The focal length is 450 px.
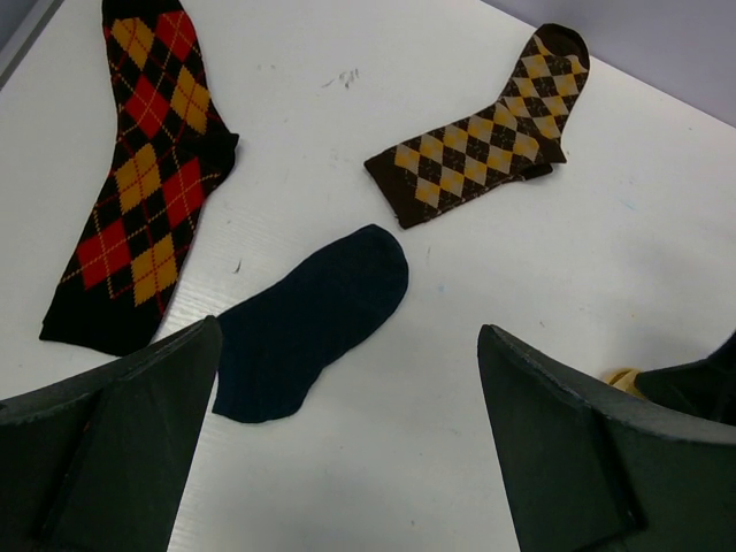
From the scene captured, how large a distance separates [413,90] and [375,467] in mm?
351

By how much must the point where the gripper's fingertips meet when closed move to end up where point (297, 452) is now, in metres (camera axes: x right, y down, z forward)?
(-0.046, 0.113, 0.189)

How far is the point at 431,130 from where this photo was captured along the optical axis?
0.432 m

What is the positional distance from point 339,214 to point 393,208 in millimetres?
49

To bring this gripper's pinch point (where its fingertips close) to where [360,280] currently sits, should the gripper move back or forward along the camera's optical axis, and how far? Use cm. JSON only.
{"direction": "forward", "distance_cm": 22.3}

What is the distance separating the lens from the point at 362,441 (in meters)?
0.353

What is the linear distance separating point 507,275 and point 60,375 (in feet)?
1.217

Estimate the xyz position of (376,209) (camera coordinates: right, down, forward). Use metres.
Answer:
(0.009, -0.062, 0.405)

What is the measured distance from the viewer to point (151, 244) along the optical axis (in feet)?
1.120

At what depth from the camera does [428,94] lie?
1.475 feet

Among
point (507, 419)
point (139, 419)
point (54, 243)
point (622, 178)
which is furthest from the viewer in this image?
point (622, 178)

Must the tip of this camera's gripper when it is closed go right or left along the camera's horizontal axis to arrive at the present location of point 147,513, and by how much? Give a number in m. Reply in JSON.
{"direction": "left", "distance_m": 0.044}

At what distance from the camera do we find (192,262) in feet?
1.159

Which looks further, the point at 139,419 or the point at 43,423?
the point at 139,419

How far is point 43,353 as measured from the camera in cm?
31.2

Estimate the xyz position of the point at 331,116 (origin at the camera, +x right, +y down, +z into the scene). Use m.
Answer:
(-0.032, -0.150, 0.416)

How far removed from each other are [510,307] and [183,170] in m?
0.306

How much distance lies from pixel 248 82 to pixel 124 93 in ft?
0.339

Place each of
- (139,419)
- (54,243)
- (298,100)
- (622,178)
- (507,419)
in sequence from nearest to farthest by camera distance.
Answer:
1. (139,419)
2. (507,419)
3. (54,243)
4. (298,100)
5. (622,178)

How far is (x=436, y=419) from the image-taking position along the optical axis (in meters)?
0.372

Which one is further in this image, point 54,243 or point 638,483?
point 54,243

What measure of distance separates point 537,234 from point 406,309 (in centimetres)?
16.1

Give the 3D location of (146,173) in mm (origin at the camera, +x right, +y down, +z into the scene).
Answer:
(-173, -83, 353)

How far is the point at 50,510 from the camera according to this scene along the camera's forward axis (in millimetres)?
71

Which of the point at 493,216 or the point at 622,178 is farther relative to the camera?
the point at 622,178

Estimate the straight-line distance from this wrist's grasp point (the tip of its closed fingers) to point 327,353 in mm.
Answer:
212

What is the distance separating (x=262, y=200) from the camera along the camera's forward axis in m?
0.380
